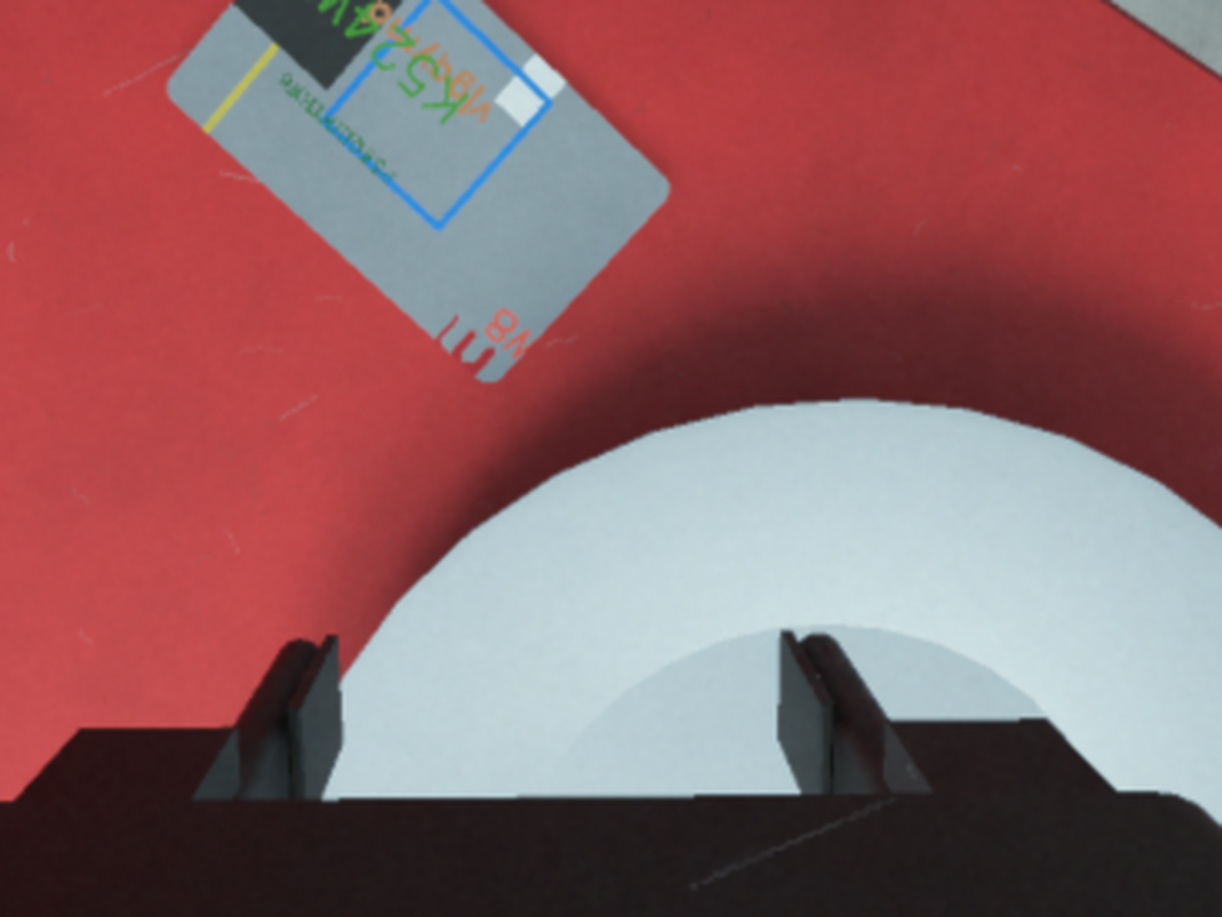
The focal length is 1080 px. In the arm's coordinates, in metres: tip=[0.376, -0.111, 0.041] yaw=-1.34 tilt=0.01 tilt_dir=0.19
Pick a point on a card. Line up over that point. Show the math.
Card: at (416, 131)
Spot straight below the gripper: (557, 560)
Gap right in the image ≈ -0.026 m
Gap up in the image ≈ 0.082 m
Image right, in the arm's axes = (cos(yaw), sin(yaw)) = (cos(-1.34), sin(-1.34)) = (0.229, -0.973)
Image up, in the arm's axes = (-sin(yaw), cos(yaw)) = (0.973, 0.229)
Move = gap right · image right + gap up · image up = -0.026 · (0.229, -0.973) + 0.082 · (0.973, 0.229) = (0.074, 0.044) m
Goal = tip + move = (0.376, -0.111) + (0.074, 0.044) = (0.450, -0.067) m
Distance to move = √(0.074² + 0.044²) = 0.086 m
Lined up to begin with (within 0.02 m)? 0.086 ≥ 0.02, so no
